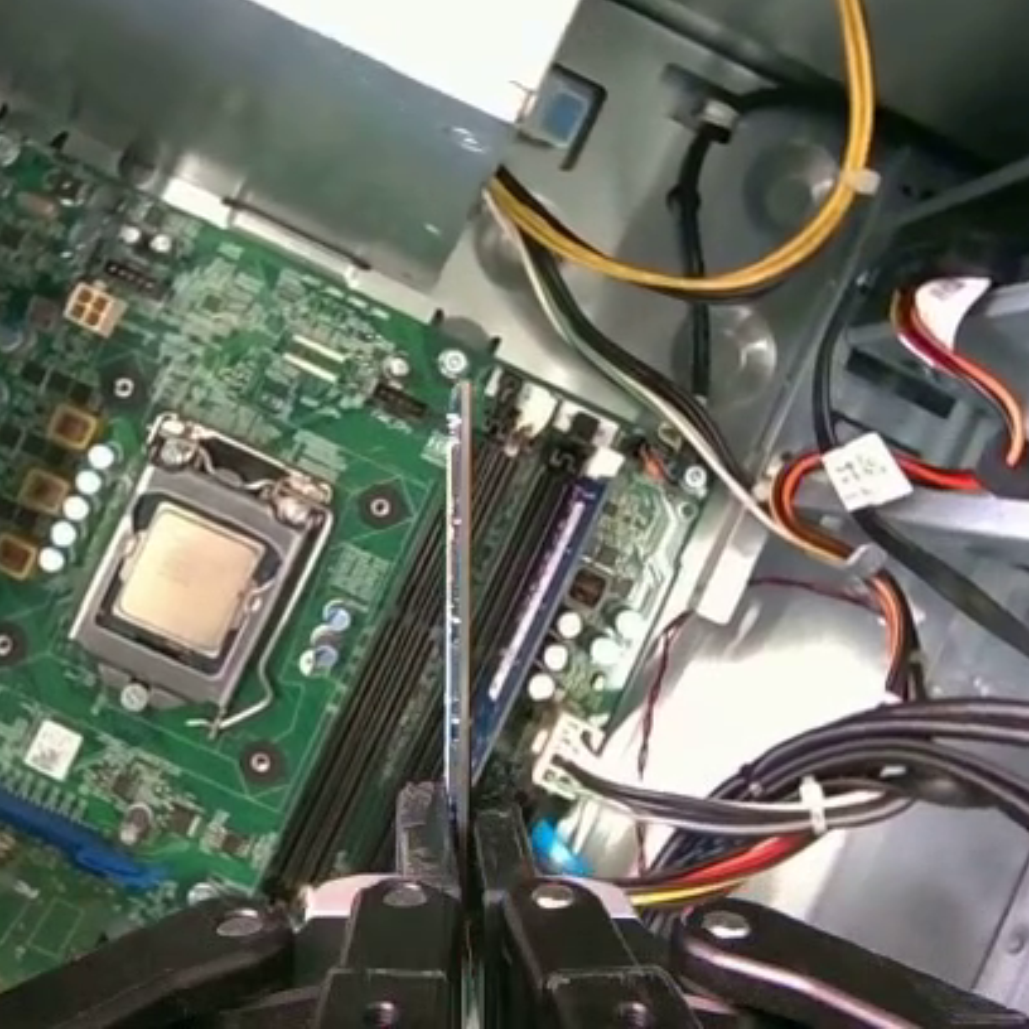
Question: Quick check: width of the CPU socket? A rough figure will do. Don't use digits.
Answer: Two inches

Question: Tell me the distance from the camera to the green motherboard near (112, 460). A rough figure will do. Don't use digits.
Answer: Ten inches

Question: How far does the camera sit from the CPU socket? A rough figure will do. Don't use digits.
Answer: Ten inches

